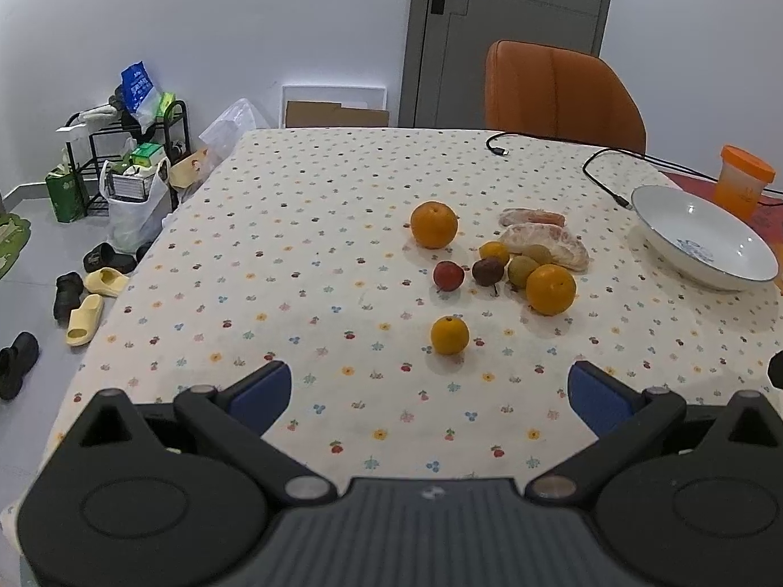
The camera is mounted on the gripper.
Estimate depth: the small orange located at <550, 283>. Approximately 0.308 m.
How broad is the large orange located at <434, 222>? Approximately 0.041 m.
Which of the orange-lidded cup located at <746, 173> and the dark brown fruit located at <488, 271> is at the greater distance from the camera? The orange-lidded cup.
